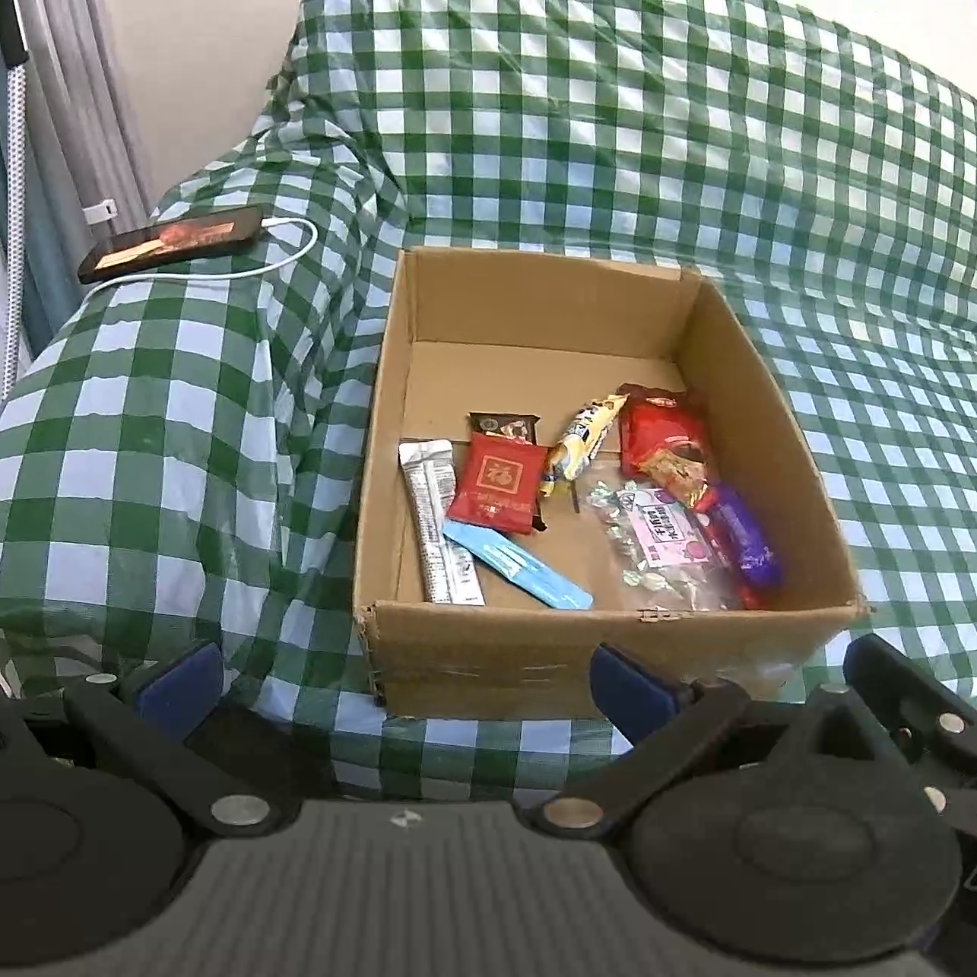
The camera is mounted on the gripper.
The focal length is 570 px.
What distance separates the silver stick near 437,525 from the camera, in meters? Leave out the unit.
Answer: 0.384
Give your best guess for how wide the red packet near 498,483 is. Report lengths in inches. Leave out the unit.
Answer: 2.2
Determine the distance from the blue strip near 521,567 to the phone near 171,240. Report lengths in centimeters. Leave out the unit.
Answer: 38.1
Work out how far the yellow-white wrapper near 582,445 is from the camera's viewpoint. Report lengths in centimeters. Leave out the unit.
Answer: 41.2
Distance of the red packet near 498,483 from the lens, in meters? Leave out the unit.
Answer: 0.390
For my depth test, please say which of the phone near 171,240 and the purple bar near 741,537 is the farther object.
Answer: phone
